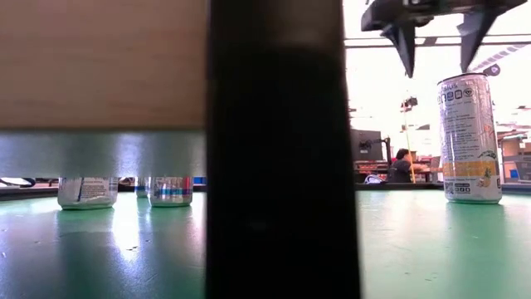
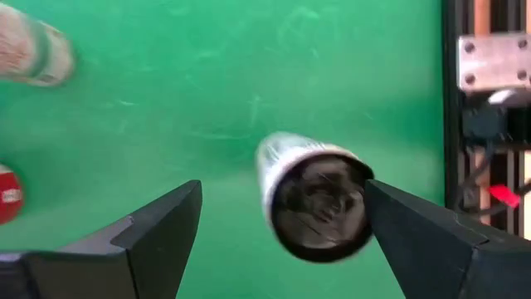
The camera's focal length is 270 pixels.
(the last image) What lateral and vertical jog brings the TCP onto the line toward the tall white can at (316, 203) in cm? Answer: 1.3 right; 1.1 down
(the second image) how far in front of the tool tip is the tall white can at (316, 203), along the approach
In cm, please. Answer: 1.2
